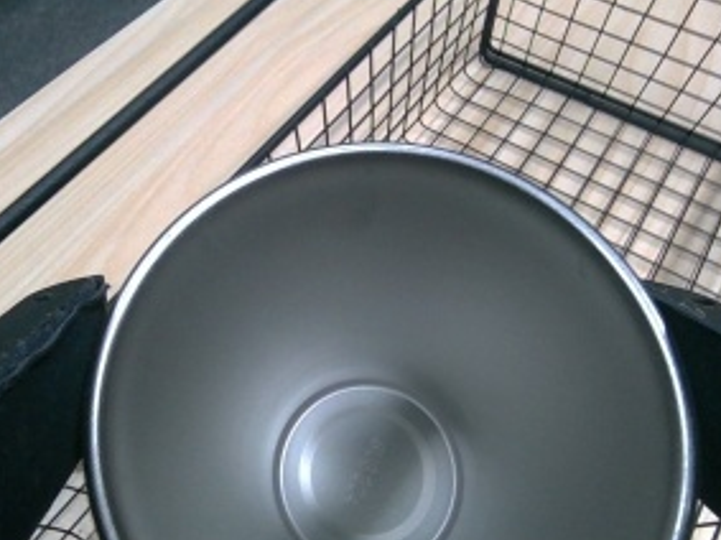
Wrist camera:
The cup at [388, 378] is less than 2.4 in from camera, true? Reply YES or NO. NO
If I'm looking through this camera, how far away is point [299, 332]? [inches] In camera coordinates, point [299, 332] has a depth of 3.8 in.
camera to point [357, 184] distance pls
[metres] The camera sees point [357, 184] at a depth of 0.089 m.
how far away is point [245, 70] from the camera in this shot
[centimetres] Along the camera's viewing axis, point [245, 70] is 27.6 cm out.
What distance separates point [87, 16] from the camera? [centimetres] From the viewpoint of this photo, point [87, 16] is 130.5 cm away.
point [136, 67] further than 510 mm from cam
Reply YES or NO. NO
